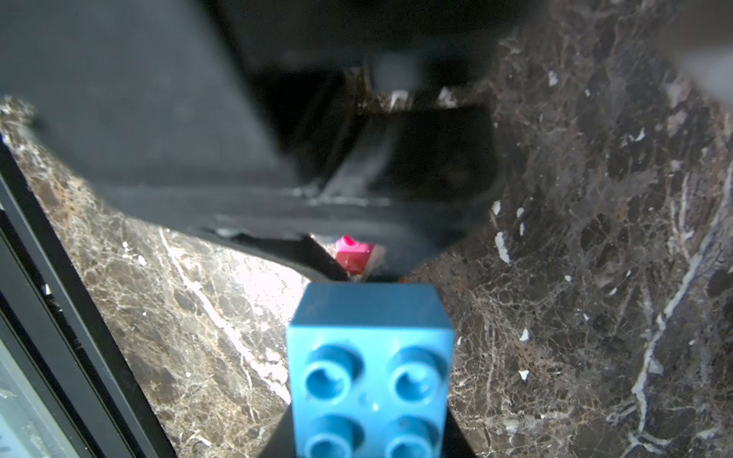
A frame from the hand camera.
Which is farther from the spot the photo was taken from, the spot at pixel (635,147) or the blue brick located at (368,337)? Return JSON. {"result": "spot at pixel (635,147)"}
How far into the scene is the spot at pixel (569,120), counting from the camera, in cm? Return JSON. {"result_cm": 12.6}
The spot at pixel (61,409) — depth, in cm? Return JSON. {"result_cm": 17.9}
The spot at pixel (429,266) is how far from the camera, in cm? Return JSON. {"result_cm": 14.8}
